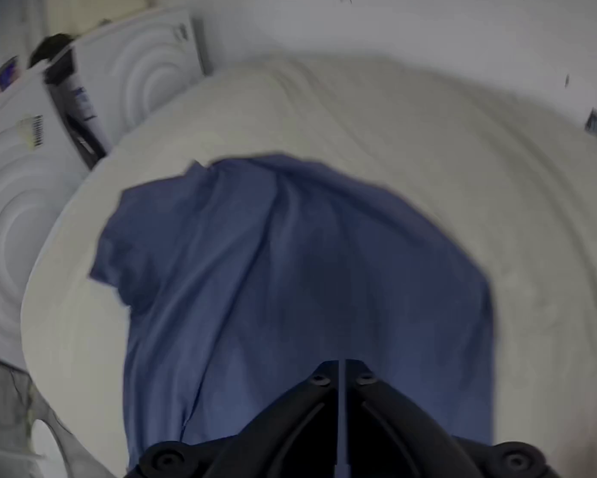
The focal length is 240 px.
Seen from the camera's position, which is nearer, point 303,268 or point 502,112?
point 303,268

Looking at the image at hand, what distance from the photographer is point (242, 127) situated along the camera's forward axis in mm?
359

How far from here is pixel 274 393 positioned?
0.513ft

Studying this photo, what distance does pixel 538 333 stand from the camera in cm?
13.9

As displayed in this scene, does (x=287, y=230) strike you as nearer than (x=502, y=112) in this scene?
Yes

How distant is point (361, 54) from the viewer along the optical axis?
0.629m

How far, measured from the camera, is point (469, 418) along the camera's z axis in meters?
0.119

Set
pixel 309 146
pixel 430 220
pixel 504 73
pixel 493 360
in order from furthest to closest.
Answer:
pixel 504 73
pixel 309 146
pixel 430 220
pixel 493 360

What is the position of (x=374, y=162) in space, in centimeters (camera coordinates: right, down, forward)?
(8.8, -9.3, 27.5)

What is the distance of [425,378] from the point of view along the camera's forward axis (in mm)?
145

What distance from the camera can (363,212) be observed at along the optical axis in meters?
0.238

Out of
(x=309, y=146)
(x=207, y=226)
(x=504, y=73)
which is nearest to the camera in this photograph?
(x=207, y=226)

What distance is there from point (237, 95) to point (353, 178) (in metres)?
0.355

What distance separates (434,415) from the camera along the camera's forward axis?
0.416 ft

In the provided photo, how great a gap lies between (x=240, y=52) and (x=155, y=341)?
1147 millimetres

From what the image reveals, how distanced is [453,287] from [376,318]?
7.6 cm

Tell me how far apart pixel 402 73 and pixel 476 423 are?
0.706m

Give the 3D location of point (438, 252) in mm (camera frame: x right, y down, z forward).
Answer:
(130, 11, 202)

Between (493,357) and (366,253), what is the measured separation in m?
0.148

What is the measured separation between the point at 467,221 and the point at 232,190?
26.5cm

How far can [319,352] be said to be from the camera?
0.557 feet

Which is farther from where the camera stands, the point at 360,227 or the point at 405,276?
the point at 360,227

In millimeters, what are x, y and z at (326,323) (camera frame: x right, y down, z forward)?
(21, 66, 182)
